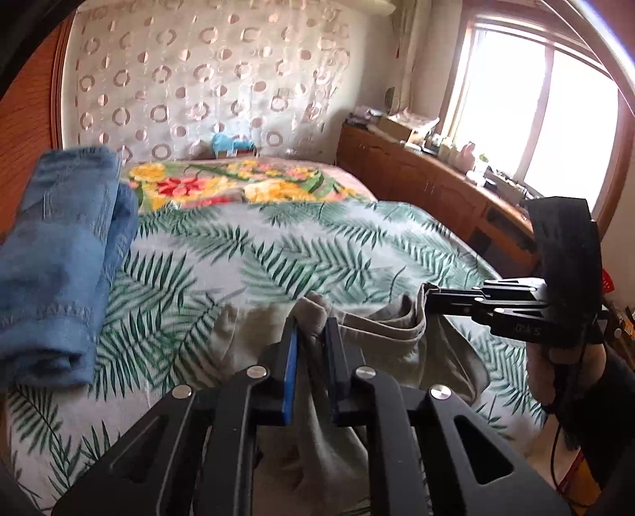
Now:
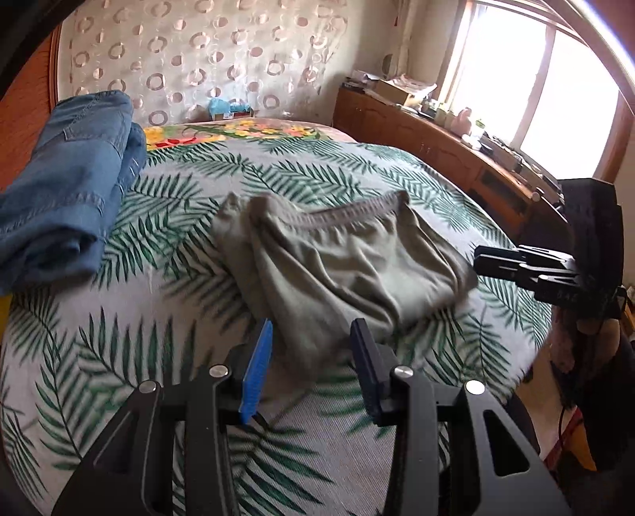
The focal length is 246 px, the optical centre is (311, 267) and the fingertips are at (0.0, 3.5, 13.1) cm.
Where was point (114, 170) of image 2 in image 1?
[96, 264]
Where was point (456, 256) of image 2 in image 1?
[476, 363]
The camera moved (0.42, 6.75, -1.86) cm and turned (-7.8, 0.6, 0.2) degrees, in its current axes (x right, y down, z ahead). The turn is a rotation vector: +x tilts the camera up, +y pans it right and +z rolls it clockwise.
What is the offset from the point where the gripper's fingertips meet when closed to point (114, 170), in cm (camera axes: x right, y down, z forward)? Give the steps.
Match in image 1: (96, 264)
Lens distortion: too large to triangulate
Depth by eye ≈ 15.9 cm
Right of the camera ≈ -18.3 cm
Down from the camera ≈ -9.0 cm
From the fingertips = (right, down, depth) - fingertips = (-18.3, -9.0, 15.9) - (0.0, 3.5, 13.1) = (-18.3, -12.5, 2.8) cm
Between the fingers? no
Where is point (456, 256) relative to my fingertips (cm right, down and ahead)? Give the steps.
Match in image 1: (476, 363)
Lens distortion: too large to triangulate
Depth by eye ≈ 20.2 cm
Right of the camera ≈ 13.6 cm
Down from the camera ≈ -1.0 cm
From the fingertips = (right, down, depth) - fingertips = (13.6, -1.0, 20.2) - (0.0, 3.5, 13.1) = (13.6, -4.5, 7.1) cm
Between the fingers? no
